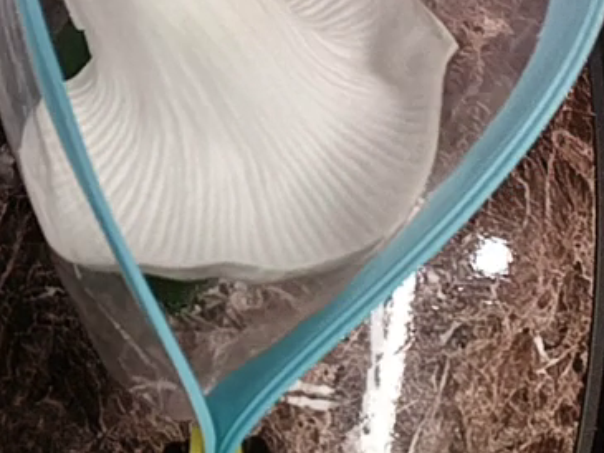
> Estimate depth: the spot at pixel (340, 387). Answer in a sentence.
The spot at pixel (340, 387) is at a depth of 19.7 cm.
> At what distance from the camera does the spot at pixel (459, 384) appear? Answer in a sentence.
The spot at pixel (459, 384) appears at a camera distance of 20.5 cm.
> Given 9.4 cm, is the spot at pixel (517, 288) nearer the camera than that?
No.
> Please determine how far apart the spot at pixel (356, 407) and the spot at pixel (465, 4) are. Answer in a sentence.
The distance of the spot at pixel (356, 407) from the spot at pixel (465, 4) is about 17.2 cm.
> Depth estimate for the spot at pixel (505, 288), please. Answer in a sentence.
The spot at pixel (505, 288) lies at roughly 21.7 cm from the camera.
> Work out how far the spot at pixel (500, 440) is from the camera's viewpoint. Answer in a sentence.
The depth at the spot at pixel (500, 440) is 20.4 cm.
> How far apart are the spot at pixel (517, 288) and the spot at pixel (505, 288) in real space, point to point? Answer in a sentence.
The distance from the spot at pixel (517, 288) to the spot at pixel (505, 288) is 0.6 cm.
